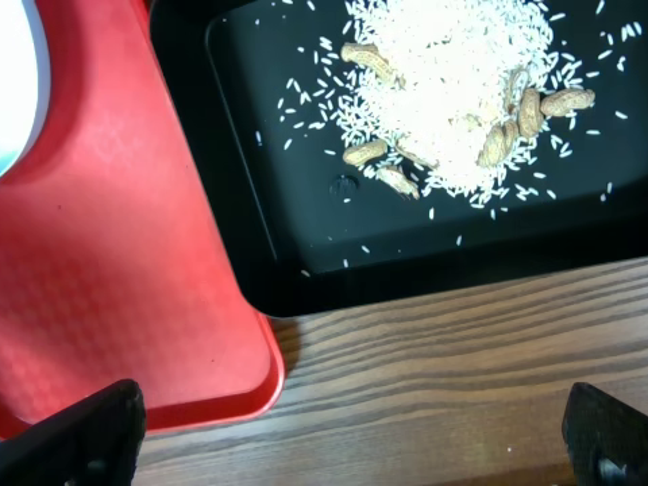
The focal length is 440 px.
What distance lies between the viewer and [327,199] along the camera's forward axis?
10.65 inches

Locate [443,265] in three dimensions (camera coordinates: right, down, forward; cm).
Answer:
(7.1, 1.3, 25.7)

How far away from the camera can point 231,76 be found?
10.30 inches

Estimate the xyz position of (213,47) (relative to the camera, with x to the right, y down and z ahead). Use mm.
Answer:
(-64, -114, 259)

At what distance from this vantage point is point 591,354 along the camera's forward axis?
26.0 cm

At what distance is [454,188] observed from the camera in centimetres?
24.9

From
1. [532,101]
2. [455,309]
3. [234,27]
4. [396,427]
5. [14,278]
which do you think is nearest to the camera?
[532,101]

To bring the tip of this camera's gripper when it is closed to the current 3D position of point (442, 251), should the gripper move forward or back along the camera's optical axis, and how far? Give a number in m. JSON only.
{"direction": "forward", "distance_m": 0.168}

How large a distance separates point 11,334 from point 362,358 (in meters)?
0.29

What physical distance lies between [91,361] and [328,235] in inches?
8.95

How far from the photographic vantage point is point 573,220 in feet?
0.78

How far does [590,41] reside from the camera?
0.21 m

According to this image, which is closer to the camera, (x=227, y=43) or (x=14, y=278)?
(x=227, y=43)

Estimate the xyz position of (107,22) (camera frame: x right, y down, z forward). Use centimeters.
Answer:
(-13.0, -13.3, 27.1)

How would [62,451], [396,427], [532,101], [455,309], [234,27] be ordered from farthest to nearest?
[396,427] → [455,309] → [234,27] → [532,101] → [62,451]

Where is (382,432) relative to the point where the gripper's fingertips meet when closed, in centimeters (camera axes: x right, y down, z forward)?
(3.7, 10.3, 22.0)

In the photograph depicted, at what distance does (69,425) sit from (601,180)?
256mm

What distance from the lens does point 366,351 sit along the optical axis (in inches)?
11.71

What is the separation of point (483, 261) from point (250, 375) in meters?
0.19

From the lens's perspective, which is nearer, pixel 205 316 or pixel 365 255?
pixel 365 255

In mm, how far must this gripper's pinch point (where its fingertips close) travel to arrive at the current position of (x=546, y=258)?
179

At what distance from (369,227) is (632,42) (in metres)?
0.17

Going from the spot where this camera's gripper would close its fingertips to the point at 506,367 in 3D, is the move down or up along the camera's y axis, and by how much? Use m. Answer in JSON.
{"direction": "down", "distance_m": 0.047}

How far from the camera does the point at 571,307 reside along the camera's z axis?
0.26 m

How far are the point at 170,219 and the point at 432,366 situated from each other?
0.661ft

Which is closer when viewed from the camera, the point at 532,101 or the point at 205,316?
the point at 532,101

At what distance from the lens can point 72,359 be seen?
0.36 meters
